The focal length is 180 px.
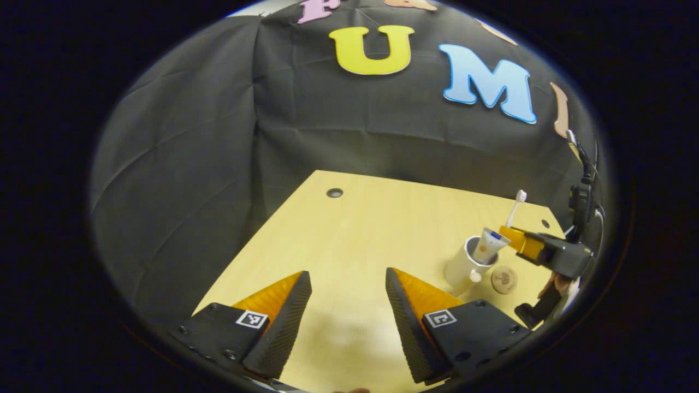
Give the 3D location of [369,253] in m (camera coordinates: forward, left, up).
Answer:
(0.346, -0.044, -0.129)

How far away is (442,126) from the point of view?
514 mm

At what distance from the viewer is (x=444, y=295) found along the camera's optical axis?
8.1 centimetres

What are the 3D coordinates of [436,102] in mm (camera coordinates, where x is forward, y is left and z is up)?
(474, -311, 390)

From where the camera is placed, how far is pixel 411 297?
0.283 ft

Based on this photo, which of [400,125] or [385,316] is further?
[400,125]

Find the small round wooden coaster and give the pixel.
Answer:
(503, 279)

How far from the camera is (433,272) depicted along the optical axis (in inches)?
11.74

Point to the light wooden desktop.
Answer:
(371, 234)

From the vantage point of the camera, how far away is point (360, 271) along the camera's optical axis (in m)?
0.308

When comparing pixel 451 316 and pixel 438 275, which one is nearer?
pixel 451 316

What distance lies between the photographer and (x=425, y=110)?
0.506m

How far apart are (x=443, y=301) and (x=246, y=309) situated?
11.3cm

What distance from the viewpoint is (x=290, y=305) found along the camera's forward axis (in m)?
0.079

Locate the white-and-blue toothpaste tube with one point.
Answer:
(490, 244)

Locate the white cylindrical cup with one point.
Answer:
[463, 266]

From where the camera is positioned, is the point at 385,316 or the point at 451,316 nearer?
the point at 451,316

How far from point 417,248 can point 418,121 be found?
484mm

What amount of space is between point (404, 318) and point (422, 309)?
0.011 metres

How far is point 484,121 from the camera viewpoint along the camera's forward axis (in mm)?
435

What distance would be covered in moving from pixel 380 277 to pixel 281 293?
249 millimetres
